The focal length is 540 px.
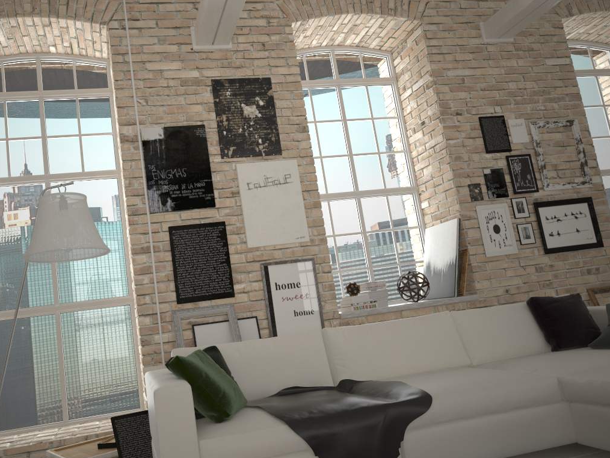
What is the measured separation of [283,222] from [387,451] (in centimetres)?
260

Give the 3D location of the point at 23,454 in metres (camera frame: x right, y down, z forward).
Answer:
(-2.17, 1.75, 3.91)

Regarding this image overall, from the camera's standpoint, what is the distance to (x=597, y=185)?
6.16 m

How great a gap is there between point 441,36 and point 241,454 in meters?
4.93

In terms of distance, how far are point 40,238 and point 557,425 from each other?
2806mm

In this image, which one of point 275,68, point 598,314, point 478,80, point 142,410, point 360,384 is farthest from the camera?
point 478,80

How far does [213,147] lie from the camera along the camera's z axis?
192 inches

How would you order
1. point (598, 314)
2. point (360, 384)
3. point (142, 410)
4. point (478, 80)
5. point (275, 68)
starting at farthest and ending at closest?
point (478, 80) → point (275, 68) → point (142, 410) → point (598, 314) → point (360, 384)

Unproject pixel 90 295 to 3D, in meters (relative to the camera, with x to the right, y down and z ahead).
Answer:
(-2.04, 0.64, 4.91)

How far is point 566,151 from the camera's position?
20.1 feet

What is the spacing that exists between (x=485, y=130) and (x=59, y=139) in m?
4.33

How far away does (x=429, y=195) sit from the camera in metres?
6.02

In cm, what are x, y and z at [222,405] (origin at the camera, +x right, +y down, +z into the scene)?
(-40, 86, 259)

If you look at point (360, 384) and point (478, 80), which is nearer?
point (360, 384)

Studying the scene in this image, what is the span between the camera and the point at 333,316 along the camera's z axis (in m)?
4.93

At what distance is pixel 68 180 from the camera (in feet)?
16.4

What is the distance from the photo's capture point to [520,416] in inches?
115

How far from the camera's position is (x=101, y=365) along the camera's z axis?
483cm

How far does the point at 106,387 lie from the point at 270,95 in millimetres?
3160

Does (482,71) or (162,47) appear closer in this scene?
(162,47)

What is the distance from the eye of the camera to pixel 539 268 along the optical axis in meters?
5.73

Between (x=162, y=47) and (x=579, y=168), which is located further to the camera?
(x=579, y=168)

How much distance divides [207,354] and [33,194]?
2882 mm
